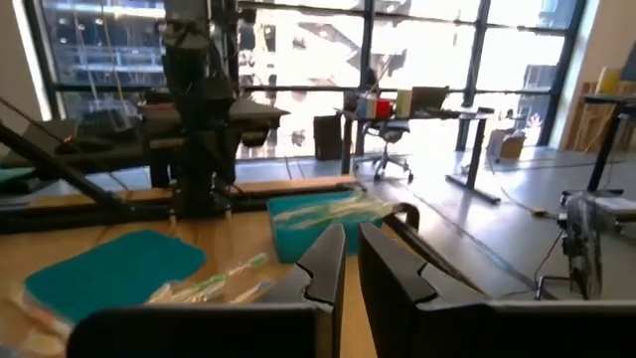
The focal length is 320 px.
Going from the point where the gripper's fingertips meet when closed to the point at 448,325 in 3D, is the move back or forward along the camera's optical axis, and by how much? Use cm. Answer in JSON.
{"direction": "back", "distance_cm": 6.4}

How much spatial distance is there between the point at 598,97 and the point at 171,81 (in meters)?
3.09

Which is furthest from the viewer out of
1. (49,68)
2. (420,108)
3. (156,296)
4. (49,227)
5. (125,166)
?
(49,68)

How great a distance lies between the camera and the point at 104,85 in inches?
123.62

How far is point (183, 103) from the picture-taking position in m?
0.47

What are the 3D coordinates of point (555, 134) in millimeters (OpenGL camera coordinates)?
(3337, 637, -4627)

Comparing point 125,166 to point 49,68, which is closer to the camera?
point 125,166

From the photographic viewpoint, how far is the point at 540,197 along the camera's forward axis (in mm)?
3041

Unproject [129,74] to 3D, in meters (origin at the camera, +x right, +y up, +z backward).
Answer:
(-1.930, 1.036, -3.165)

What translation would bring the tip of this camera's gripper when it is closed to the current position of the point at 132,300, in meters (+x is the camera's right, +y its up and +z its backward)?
(-0.265, -0.143, -0.314)

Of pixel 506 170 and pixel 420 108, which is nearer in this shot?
pixel 420 108

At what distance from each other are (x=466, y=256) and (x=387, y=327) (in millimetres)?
2273

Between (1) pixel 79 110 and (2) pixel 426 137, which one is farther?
(2) pixel 426 137

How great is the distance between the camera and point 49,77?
2.97m

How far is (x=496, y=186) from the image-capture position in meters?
3.29

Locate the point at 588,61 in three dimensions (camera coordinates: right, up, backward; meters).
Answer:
(3.427, 1.525, -4.142)

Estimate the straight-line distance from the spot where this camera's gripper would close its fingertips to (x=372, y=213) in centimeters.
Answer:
42.6

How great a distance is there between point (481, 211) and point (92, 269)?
2837mm

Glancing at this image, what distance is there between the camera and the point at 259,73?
3446mm

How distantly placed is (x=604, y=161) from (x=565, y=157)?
1.74 metres

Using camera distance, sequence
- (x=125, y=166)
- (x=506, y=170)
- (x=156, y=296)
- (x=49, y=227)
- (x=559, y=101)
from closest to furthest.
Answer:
(x=156, y=296)
(x=49, y=227)
(x=125, y=166)
(x=506, y=170)
(x=559, y=101)

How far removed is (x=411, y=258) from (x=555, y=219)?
3197mm

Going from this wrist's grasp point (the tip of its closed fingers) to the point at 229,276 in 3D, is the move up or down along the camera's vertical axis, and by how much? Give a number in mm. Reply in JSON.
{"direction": "down", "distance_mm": 129}

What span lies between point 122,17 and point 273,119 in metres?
3.40

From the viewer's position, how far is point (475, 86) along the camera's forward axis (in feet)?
13.53

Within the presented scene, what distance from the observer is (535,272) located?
1942 mm

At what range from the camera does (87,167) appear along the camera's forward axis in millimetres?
798
